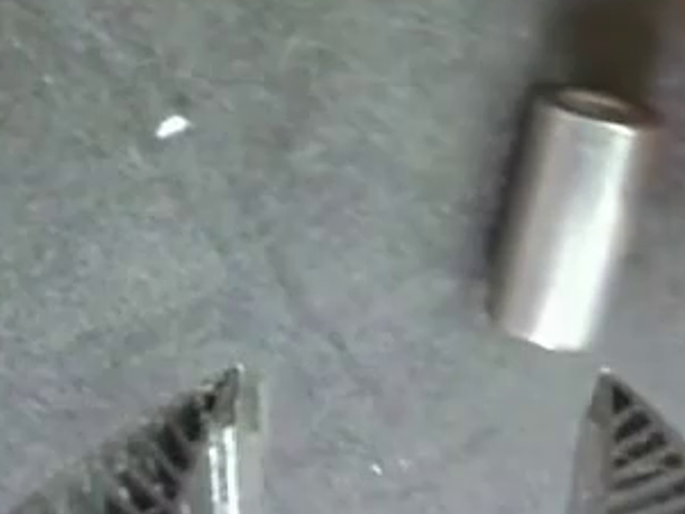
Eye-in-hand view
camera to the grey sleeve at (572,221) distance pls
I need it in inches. Looks like 6.4 inches.
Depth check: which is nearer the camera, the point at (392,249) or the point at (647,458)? the point at (647,458)
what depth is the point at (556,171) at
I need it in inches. Approximately 6.4 inches.
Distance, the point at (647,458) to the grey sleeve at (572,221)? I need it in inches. It comes to 2.3 inches.
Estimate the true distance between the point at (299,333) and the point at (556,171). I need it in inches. The distance is about 2.0 inches.
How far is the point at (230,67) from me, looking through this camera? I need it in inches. Estimated at 6.2 inches.
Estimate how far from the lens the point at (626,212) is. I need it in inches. I'd say 6.5 inches.
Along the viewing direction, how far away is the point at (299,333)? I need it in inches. 7.0 inches, roughly.
